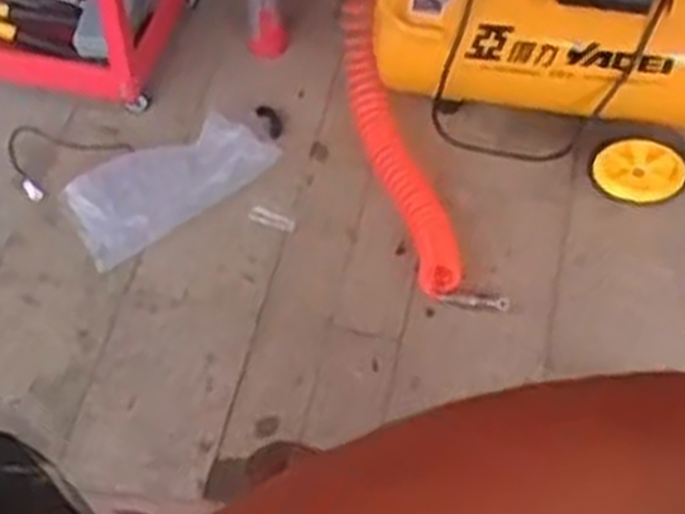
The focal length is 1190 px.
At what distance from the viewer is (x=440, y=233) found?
158.6cm

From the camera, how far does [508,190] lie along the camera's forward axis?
1.67 m

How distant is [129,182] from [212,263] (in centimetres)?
16.5

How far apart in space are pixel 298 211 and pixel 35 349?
0.40 meters

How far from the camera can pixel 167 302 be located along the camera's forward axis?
5.205 ft

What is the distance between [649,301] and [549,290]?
13.3cm

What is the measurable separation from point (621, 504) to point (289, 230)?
138.1 centimetres

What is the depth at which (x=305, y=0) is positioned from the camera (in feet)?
6.14

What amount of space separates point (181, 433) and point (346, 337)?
25.6cm

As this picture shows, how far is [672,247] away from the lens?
64.18 inches

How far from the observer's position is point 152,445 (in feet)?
4.84

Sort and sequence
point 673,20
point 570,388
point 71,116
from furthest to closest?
1. point 71,116
2. point 673,20
3. point 570,388

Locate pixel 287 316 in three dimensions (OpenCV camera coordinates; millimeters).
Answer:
(-74, 79, 1591)

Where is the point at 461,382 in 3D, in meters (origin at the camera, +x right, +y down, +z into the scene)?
(0.154, 0.163, 1.552)

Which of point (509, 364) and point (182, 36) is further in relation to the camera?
point (182, 36)

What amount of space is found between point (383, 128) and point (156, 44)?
0.37 meters

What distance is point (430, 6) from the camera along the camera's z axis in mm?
1547

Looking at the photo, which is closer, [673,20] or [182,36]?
[673,20]

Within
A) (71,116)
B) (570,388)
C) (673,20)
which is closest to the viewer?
(570,388)

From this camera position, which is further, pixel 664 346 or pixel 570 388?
pixel 664 346

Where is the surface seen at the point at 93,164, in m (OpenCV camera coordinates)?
(-0.356, -0.132, 1.691)

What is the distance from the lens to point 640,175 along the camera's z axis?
5.359 feet

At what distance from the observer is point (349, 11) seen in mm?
1662
